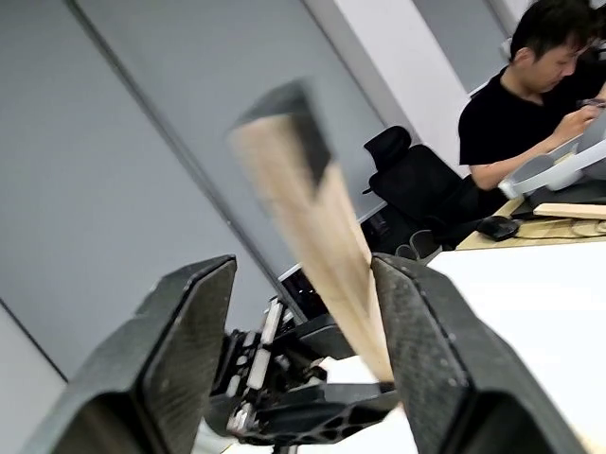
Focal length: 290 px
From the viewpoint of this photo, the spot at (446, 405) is 55 mm away.
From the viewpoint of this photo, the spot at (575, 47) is 813 mm away.
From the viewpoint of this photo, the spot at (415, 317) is 68 mm away.
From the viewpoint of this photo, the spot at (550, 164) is 608 mm away.
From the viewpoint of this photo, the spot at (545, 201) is 585 mm away.
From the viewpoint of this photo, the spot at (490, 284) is 487 mm away.
